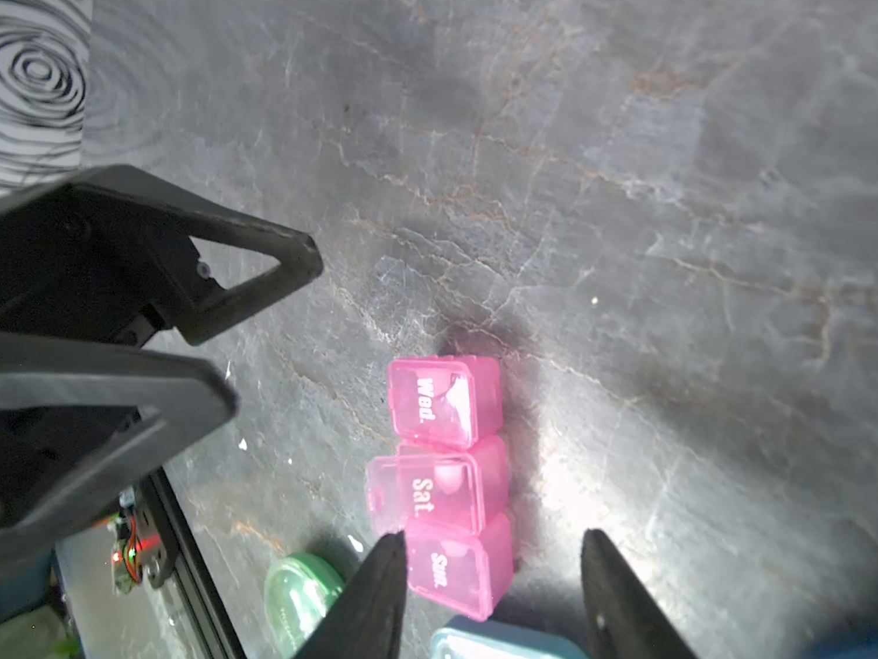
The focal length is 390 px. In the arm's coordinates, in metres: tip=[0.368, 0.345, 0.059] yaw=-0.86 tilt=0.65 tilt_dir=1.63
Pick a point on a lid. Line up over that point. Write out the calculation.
Lid: pixel (302, 580)
Going straight down, the gripper lands at: (567, 471)
Error right in the image ~ -0.143 m
Error up in the image ~ -0.087 m
Image right, in the arm's axes = (cos(yaw), sin(yaw)) = (cos(-0.86), sin(-0.86)) = (0.652, -0.758)
Image up, in the arm's axes = (-sin(yaw), cos(yaw)) = (0.758, 0.652)
Move = error right * image right + error up * image up = -0.143 * (0.652, -0.758) + (-0.087) * (0.758, 0.652) = (-0.159, 0.052) m
Goal = tip + move = (0.368, 0.345) + (-0.159, 0.052) = (0.209, 0.397) m
Distance to move = sqrt((-0.159)**2 + 0.052**2) = 0.167 m
Lined up already (within 0.02 m)? 0.167 >= 0.02, so no
